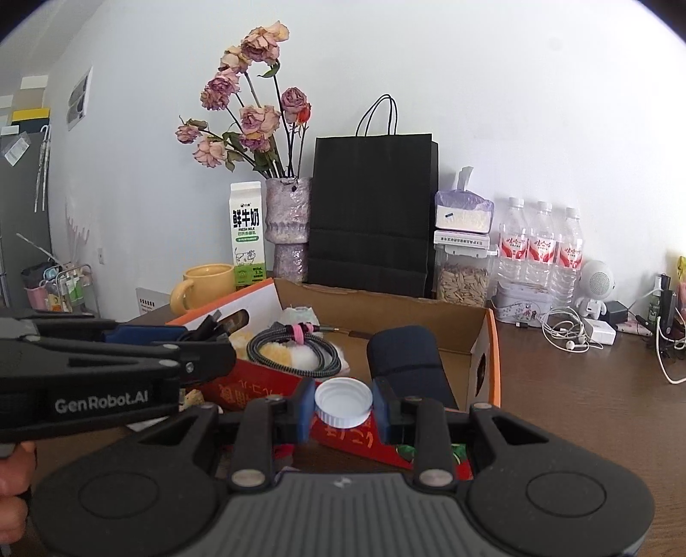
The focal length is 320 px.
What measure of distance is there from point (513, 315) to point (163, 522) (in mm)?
580

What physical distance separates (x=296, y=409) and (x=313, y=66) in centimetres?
83.7

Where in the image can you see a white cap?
(343,403)

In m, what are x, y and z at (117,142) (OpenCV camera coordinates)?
(-1.028, -0.756, 1.027)

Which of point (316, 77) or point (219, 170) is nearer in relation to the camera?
point (316, 77)

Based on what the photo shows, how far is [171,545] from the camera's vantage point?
34mm

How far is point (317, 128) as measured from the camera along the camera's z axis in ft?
2.250

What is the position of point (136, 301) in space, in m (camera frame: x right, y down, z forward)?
(-0.955, -0.034, 1.249)

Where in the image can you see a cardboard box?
(472,326)

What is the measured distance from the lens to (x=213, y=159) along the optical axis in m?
0.582

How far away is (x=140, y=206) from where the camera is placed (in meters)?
1.054

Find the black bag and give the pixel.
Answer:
(373, 206)

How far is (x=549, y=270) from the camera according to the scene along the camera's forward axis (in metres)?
0.538

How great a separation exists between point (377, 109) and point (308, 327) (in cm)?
54.6

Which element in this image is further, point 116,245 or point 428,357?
point 116,245

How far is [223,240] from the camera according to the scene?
91.1 cm

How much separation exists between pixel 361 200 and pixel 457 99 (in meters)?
0.319

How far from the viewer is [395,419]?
0.317 feet

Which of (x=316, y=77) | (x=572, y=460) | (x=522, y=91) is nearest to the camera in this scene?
(x=572, y=460)

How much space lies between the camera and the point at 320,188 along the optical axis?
0.627m
